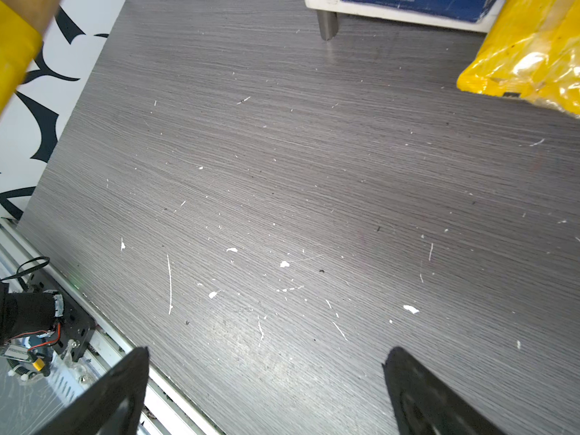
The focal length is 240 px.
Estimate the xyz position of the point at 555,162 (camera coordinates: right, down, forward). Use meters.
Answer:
(0.242, -0.047, 0.248)

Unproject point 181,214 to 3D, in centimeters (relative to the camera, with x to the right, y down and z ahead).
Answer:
(-16.5, -0.4, 35.5)

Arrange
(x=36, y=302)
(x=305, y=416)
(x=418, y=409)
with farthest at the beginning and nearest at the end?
(x=36, y=302) > (x=305, y=416) > (x=418, y=409)

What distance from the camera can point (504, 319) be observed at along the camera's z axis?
231mm

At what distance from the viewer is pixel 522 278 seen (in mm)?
234

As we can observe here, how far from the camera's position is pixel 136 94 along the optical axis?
1.476ft

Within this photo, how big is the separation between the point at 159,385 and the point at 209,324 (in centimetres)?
10.2

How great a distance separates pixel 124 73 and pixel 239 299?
500mm

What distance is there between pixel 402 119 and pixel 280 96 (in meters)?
0.165

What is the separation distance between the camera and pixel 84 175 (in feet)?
1.460

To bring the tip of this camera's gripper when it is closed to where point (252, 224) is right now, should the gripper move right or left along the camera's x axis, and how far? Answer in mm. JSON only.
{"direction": "left", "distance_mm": 43}

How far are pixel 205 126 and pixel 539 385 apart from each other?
0.459 metres

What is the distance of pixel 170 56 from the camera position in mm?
445

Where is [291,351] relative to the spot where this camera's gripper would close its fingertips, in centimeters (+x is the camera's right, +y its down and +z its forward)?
(1.0, 8.9, 17.8)

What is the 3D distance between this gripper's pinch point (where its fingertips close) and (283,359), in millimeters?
204

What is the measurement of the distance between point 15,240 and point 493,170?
81.1 centimetres

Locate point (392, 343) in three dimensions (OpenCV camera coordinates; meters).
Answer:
(0.099, 0.117, 0.248)

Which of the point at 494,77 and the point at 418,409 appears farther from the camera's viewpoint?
the point at 494,77

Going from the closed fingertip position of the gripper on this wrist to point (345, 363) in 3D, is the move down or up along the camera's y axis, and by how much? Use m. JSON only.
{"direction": "down", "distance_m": 0.090}

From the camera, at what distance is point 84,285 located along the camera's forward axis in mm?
381

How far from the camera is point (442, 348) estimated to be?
237 millimetres

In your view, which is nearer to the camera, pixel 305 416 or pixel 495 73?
pixel 495 73

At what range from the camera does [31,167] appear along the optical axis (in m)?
0.522

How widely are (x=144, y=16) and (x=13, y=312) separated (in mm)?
567

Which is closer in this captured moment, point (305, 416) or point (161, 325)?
point (305, 416)

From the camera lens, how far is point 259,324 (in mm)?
288

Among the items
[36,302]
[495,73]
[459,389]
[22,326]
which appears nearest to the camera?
[495,73]
